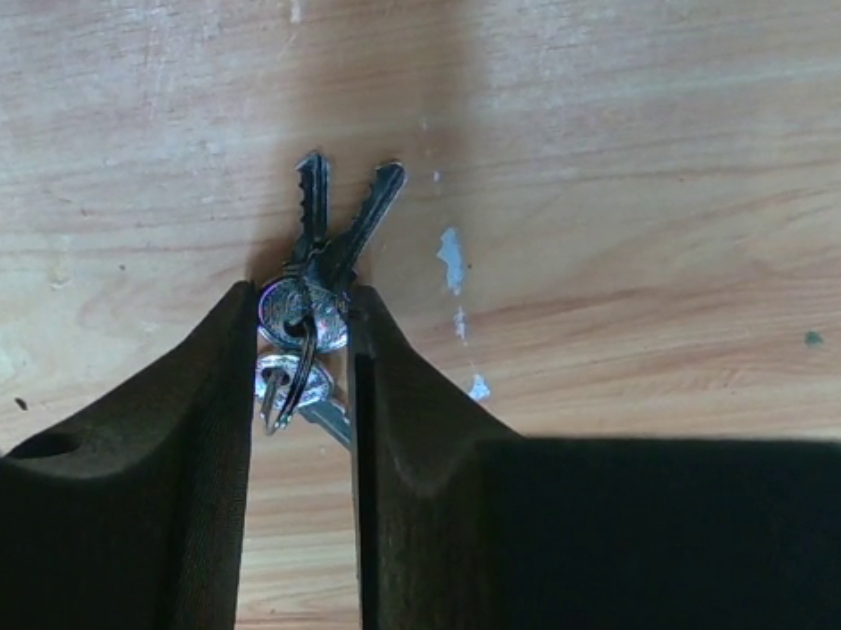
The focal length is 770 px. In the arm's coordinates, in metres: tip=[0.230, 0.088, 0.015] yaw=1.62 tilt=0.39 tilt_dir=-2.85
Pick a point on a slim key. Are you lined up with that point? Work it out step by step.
Slim key: at (341, 254)
Spot straight below the gripper: (309, 298)
Offset right in the image ≈ 0.007 m
Offset up in the image ≈ 0.012 m
Image right, in the arm's axes = (cos(yaw), sin(yaw)) = (cos(1.62), sin(1.62)) = (-0.049, 0.999)
Image up, in the arm's axes = (-sin(yaw), cos(yaw)) = (-0.999, -0.049)
Move = offset right · image right + offset up · image up = 0.007 · (-0.049, 0.999) + 0.012 · (-0.999, -0.049) = (-0.012, 0.006) m
Goal = tip + move = (0.230, 0.088) + (-0.012, 0.006) = (0.218, 0.094) m
Length of the move = √((-0.012)² + 0.006²) = 0.013 m
Lined up (within 0.02 m)? 0.013 < 0.02, so yes
